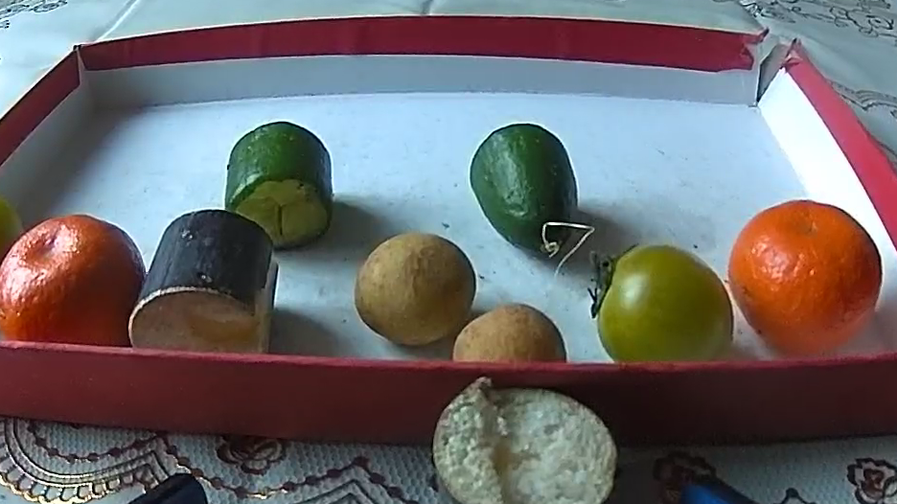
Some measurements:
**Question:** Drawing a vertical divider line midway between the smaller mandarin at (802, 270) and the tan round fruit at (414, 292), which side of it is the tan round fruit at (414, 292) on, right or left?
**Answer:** left

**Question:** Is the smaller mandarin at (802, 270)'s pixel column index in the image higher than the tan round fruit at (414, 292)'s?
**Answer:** yes

